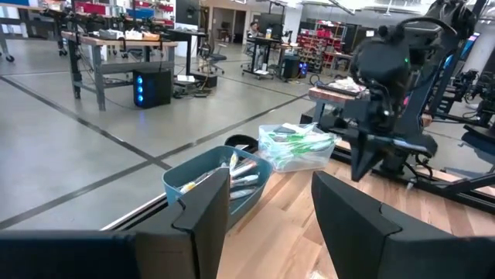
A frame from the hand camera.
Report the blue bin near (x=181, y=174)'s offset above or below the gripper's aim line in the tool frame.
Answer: Down: 6.7 in.
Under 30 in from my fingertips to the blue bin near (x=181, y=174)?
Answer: Yes.
